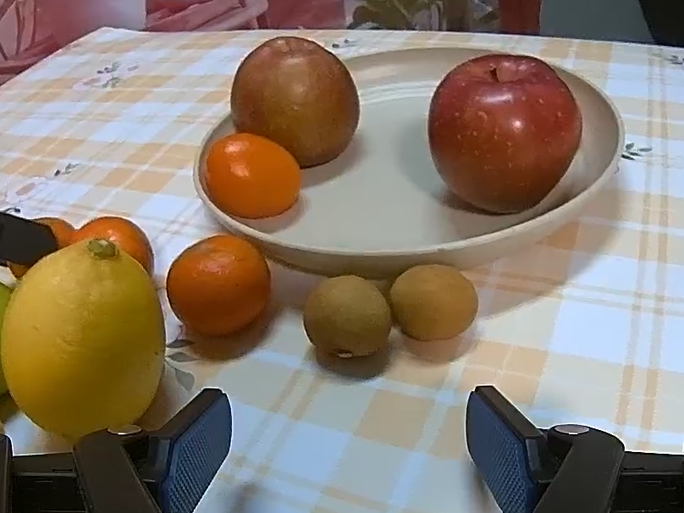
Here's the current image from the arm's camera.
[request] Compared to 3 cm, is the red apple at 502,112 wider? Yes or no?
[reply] yes
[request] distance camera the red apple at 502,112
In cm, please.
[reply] Looks like 21.9 cm.
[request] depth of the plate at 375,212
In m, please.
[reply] I'd say 0.272 m.
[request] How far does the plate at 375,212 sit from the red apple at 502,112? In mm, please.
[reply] It's about 76 mm.
